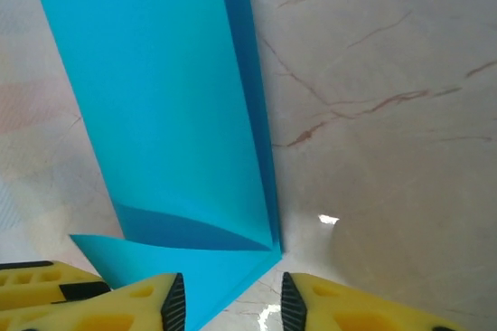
For alignment with the teal paper at (150, 17), how much vertical motion in the tool frame does the gripper need?
[A] 6.3 centimetres up
[B] 6.3 centimetres down
=> [A] 6.3 centimetres up
